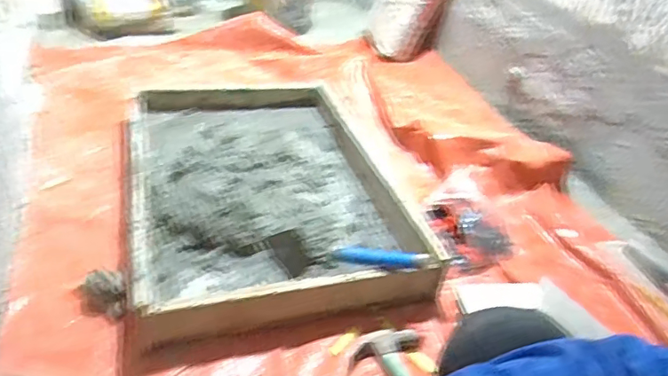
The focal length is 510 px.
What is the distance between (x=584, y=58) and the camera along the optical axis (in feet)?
4.189

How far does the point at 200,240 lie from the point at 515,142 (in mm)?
769

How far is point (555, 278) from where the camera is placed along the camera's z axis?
3.380ft

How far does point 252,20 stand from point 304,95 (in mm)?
467

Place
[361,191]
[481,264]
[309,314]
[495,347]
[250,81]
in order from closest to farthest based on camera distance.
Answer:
[495,347] → [309,314] → [481,264] → [361,191] → [250,81]

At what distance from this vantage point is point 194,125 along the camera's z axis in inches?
50.96

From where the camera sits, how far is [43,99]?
53.16 inches

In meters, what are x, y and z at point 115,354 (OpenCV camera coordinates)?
(-0.331, 0.252, 0.773)

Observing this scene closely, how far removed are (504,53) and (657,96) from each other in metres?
0.524

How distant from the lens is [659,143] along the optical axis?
3.657 feet

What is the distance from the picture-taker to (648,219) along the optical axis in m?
1.164

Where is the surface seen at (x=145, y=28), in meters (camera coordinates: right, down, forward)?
(-0.668, -0.564, 1.811)

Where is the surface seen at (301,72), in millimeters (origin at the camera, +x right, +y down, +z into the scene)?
(-102, -364, 1606)

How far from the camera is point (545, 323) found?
377 millimetres

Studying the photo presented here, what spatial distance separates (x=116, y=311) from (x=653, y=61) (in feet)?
3.832

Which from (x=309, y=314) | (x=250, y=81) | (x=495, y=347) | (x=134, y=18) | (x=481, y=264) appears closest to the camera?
(x=495, y=347)

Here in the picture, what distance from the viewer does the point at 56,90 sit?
140.7 centimetres

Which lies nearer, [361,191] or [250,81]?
[361,191]

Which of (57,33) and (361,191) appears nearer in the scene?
(361,191)

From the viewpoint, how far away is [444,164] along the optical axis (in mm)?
1268

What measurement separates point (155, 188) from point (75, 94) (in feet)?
1.822

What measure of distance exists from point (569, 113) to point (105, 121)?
1.206 meters

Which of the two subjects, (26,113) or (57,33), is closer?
(26,113)
